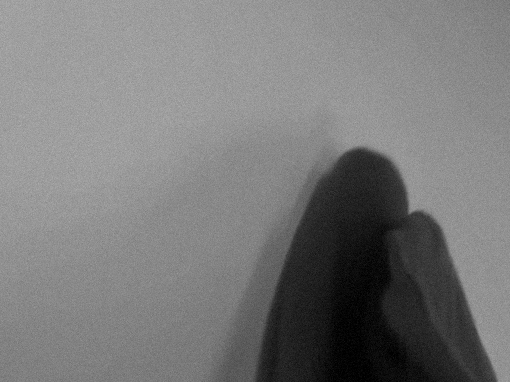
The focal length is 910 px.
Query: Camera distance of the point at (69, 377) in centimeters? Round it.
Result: 18
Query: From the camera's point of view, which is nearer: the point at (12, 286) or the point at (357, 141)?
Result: point at (12, 286)
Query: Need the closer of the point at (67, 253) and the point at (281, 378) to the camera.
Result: point at (67, 253)
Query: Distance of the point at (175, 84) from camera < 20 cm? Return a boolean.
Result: false
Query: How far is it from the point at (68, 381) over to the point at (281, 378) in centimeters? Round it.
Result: 8
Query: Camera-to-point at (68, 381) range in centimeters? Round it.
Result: 17
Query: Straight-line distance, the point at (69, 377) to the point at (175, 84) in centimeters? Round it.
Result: 9
